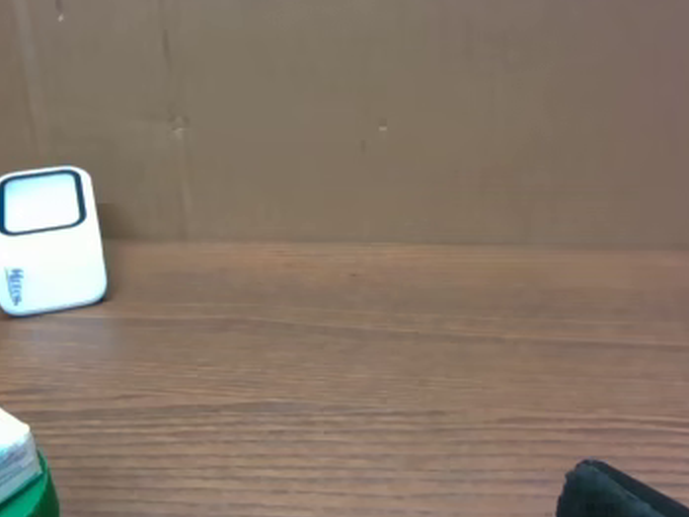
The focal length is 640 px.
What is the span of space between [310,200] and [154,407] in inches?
11.28

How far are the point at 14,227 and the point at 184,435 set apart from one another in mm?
250

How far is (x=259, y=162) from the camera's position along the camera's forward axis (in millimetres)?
612

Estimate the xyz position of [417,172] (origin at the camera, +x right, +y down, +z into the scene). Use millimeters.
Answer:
(65, -80, 611)

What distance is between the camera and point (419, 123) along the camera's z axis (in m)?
0.592

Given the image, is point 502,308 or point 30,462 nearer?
point 30,462

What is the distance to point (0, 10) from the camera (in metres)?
0.559

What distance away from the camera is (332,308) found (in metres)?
0.522

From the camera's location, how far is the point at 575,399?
1.393ft

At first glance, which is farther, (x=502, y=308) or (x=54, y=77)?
(x=54, y=77)

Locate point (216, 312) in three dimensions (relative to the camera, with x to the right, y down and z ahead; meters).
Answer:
(-0.105, 0.044, 0.514)

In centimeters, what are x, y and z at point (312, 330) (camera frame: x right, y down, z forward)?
(-2.6, 5.5, 49.2)

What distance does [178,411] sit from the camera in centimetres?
39.7

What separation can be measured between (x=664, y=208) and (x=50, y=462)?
55.1 cm

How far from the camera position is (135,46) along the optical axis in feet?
1.870

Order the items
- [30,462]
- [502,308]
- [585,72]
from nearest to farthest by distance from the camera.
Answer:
[30,462], [502,308], [585,72]

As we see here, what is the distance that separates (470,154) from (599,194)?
0.121 metres

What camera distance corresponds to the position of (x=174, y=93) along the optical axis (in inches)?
23.12

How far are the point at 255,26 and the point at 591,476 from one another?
0.534 metres

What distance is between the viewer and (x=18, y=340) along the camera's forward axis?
1.526 feet

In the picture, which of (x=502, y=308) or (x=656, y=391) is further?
(x=502, y=308)

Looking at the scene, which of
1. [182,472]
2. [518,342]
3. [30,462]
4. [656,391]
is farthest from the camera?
[518,342]

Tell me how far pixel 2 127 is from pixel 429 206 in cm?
43.2
